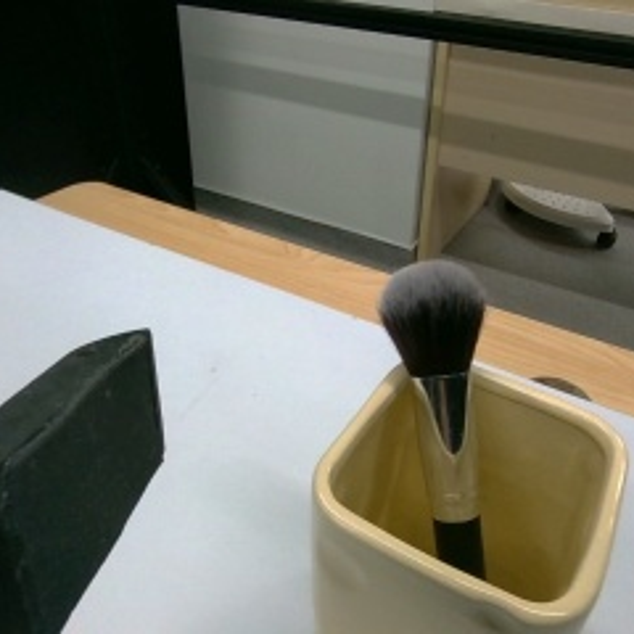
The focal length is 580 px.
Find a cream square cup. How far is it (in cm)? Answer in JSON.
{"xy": [389, 590], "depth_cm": 15.3}
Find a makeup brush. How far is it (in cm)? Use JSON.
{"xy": [431, 305], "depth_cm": 18.0}
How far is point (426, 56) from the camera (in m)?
1.332
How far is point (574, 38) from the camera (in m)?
0.887
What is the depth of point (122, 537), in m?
0.264
